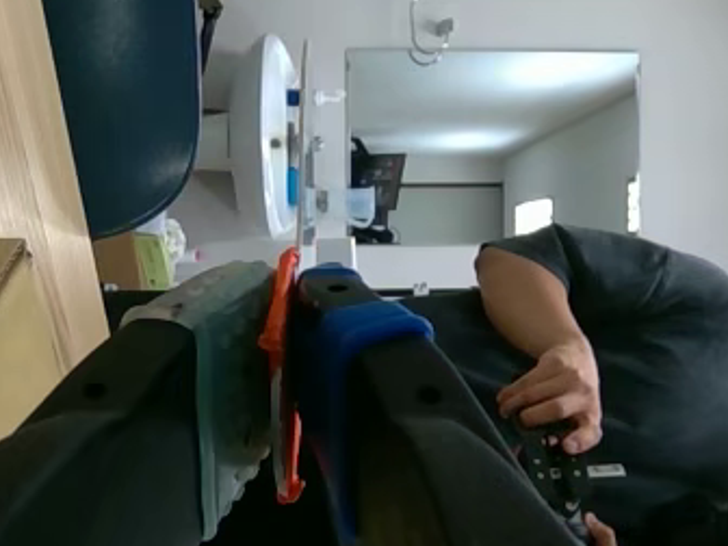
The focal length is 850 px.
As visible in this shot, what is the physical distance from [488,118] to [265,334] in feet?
10.81

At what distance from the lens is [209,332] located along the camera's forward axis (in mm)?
106

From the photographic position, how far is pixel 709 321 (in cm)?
105.3

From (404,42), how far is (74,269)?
245.2 centimetres

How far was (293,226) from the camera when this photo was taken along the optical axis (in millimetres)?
2810

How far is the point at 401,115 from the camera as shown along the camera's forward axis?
3.29 meters

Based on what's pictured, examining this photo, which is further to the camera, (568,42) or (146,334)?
(568,42)

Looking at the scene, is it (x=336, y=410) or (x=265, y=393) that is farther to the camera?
(x=265, y=393)

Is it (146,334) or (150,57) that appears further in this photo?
(150,57)

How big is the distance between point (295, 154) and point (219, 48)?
1.482 ft

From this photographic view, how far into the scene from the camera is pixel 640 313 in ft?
3.44

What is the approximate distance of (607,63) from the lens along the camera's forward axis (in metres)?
2.91

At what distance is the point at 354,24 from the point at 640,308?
6.749 feet

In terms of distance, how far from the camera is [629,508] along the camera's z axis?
3.448 ft

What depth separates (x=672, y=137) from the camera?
286.7cm

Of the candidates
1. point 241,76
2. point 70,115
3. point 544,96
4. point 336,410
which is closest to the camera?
point 336,410

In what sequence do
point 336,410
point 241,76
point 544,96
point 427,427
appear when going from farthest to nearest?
point 544,96, point 241,76, point 336,410, point 427,427

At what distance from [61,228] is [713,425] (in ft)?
2.73

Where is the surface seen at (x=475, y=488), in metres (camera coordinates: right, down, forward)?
(0.010, 0.019, 0.076)

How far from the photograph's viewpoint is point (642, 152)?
2.87 m

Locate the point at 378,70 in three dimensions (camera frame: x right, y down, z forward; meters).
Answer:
(0.049, -0.713, 2.990)

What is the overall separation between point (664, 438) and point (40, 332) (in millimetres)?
961

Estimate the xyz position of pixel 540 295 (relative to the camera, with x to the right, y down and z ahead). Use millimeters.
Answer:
(207, 27, 996)
